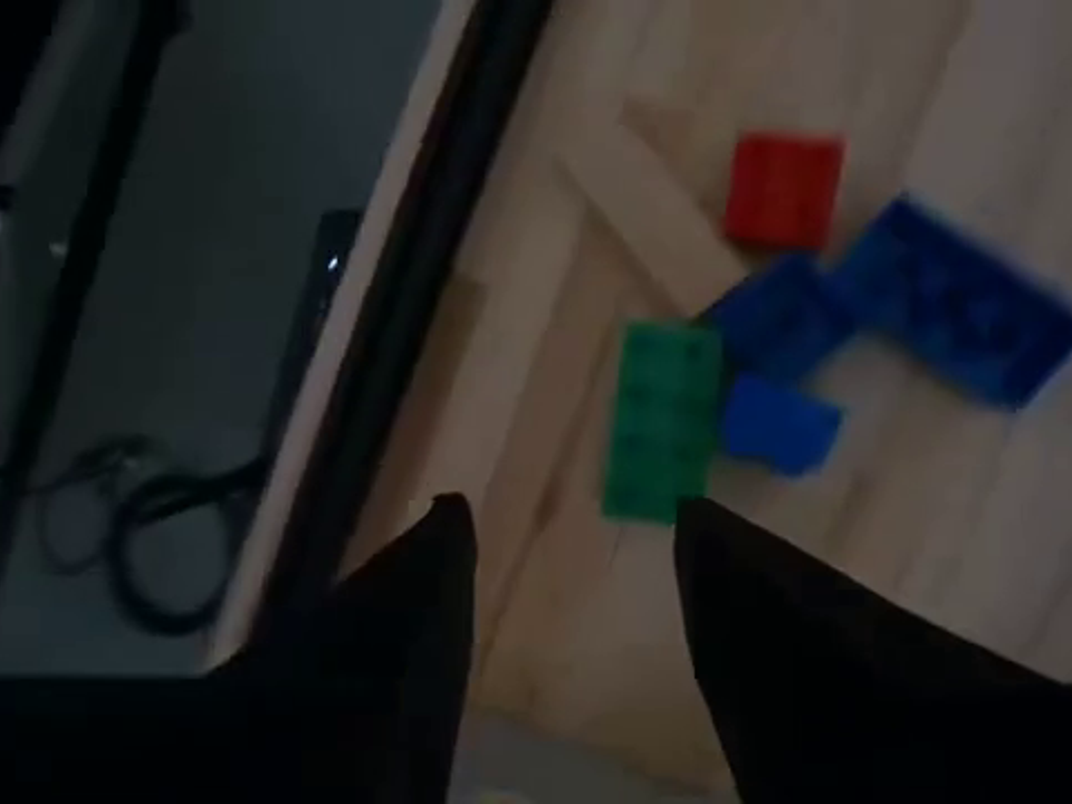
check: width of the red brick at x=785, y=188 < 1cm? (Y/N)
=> N
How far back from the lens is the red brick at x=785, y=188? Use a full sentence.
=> The red brick at x=785, y=188 lies at roughly 21.8cm from the camera.
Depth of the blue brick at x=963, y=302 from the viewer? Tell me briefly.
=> The blue brick at x=963, y=302 is at a depth of 20.5cm.
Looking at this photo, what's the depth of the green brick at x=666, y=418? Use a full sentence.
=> Measured from the camera, the green brick at x=666, y=418 is 22.6cm away.
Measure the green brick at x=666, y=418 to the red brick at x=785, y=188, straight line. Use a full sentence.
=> The real-world distance between the green brick at x=666, y=418 and the red brick at x=785, y=188 is approximately 7.8cm.
